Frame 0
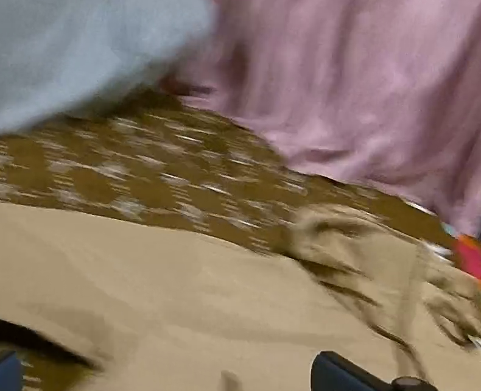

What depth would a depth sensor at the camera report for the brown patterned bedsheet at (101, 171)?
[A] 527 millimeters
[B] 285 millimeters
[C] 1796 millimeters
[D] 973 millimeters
A
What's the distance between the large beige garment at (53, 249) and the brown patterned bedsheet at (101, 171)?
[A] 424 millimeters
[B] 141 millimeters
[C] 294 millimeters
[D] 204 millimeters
D
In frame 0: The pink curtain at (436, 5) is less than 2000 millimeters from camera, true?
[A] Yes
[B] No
A
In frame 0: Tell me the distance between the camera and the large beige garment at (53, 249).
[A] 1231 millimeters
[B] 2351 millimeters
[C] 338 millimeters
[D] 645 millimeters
C
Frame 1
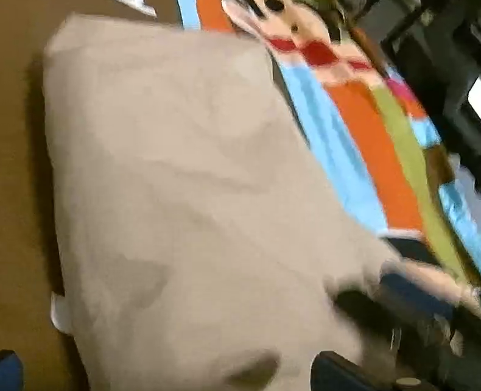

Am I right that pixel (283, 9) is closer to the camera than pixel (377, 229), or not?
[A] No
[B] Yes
A
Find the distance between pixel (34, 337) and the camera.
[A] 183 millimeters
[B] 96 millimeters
A
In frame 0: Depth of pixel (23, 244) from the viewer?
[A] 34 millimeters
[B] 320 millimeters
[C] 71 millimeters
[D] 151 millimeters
B
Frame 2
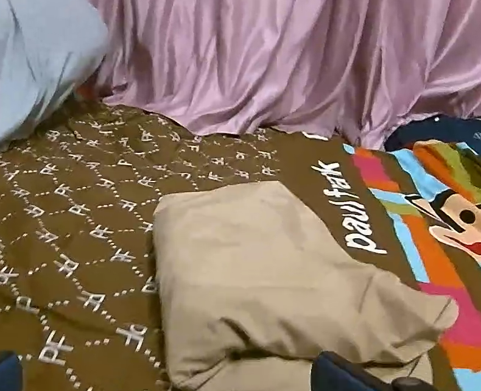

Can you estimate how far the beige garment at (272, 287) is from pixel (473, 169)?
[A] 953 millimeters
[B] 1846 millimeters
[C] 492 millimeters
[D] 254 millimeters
A
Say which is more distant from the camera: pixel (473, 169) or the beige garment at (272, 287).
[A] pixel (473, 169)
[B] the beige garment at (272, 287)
A
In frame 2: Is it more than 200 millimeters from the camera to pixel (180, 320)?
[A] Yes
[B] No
A
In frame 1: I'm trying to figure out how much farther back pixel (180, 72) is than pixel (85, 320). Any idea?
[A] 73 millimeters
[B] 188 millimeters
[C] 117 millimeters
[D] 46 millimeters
A
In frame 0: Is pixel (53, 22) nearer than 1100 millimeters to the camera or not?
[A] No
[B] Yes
B
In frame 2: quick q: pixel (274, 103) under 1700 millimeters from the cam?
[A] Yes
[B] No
A
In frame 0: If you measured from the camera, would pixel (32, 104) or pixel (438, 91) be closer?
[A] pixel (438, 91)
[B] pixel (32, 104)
B
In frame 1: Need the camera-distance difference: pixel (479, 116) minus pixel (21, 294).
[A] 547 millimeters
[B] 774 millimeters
B
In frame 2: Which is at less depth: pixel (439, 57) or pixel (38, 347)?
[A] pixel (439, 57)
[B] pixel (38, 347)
B
